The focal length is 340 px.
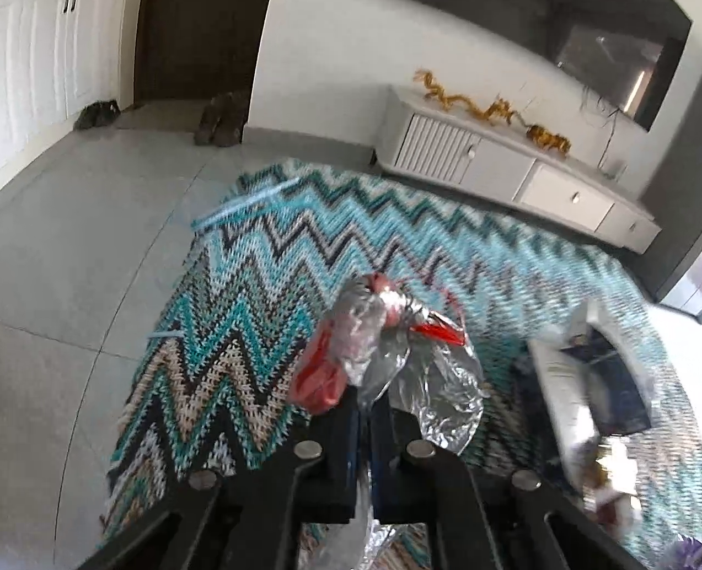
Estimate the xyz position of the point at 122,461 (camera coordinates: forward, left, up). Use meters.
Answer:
(0.129, 0.121, -0.091)

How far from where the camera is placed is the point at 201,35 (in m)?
1.477

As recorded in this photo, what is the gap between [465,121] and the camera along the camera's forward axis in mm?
1143

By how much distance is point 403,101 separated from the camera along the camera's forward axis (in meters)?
1.113

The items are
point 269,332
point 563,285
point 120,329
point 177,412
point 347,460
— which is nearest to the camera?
point 347,460

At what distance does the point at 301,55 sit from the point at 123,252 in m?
1.036

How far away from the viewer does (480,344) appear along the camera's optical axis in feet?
0.827

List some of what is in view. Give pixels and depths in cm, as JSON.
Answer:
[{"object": "white low cabinet", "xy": [507, 177], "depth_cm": 129.4}, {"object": "zigzag-patterned cloth", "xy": [237, 341], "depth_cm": 20.0}]

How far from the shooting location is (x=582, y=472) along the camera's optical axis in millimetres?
145

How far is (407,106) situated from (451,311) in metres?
1.076

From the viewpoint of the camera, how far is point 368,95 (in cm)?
130.3

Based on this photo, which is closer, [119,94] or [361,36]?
[361,36]

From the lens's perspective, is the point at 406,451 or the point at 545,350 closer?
the point at 406,451

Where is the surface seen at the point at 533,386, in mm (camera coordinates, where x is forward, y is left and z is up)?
(215, -134, -74)

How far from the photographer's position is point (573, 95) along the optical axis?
123.2cm

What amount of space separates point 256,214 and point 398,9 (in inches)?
51.43

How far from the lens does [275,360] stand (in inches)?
7.82

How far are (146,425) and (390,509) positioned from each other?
14.7 centimetres
